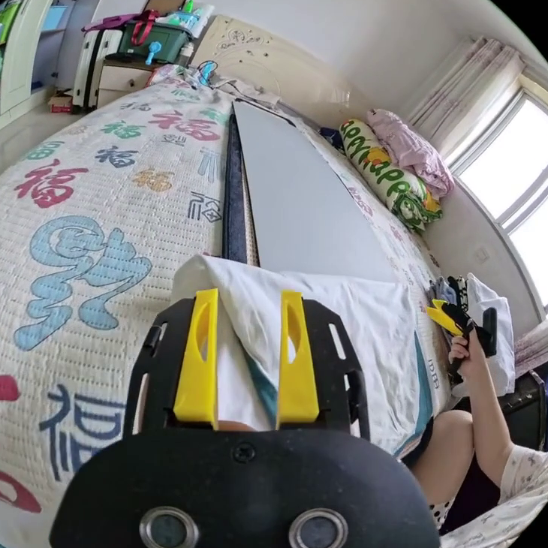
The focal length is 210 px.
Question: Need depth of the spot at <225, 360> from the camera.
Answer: 0.3 m

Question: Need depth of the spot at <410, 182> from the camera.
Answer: 1.8 m

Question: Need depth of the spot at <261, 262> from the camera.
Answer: 0.5 m

